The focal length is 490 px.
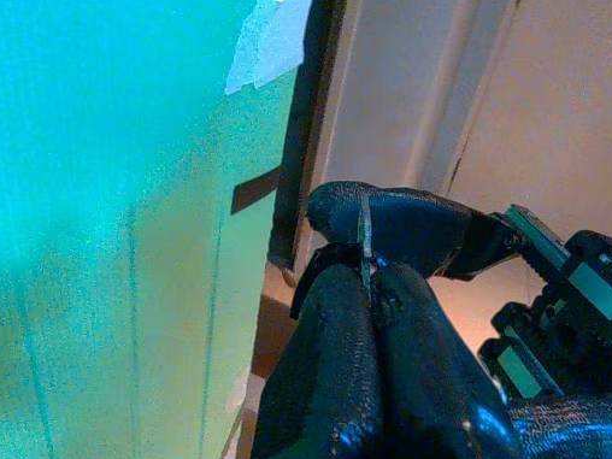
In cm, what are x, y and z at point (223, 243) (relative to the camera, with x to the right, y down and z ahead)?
(-5.6, 1.0, 33.4)

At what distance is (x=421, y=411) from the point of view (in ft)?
0.195

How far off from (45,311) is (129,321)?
0.204 ft

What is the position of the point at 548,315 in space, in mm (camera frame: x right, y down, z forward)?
(77, 27, 153)

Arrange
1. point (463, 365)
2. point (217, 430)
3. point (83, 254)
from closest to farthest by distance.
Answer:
point (463, 365) < point (83, 254) < point (217, 430)

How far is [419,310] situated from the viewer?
0.073m

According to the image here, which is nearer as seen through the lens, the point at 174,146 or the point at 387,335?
the point at 387,335

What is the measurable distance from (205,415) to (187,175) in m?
0.243

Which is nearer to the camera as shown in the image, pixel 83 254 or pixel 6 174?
pixel 6 174

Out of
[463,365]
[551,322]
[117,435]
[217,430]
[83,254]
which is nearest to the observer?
[463,365]

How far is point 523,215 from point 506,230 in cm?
1.2

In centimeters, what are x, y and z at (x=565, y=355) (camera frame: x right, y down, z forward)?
(7.8, 3.8, 14.3)

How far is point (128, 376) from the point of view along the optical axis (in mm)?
264

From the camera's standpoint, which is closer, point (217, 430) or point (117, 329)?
point (117, 329)

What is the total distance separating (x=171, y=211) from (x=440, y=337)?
20.9cm

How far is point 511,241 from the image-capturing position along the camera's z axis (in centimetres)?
16.7

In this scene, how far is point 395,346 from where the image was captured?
0.068m

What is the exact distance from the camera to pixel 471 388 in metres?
0.061

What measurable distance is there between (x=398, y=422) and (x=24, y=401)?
0.187 meters

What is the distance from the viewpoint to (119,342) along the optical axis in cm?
24.7

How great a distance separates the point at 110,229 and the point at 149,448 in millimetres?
181

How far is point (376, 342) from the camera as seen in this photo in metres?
0.072

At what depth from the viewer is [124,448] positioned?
286 millimetres
